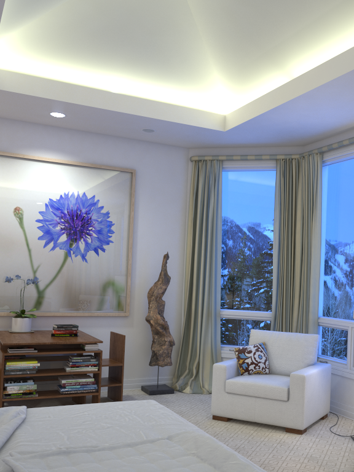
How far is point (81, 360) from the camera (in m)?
4.41
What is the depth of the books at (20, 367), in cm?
418.6
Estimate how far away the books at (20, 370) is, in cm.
417.8
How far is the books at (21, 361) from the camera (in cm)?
418.9
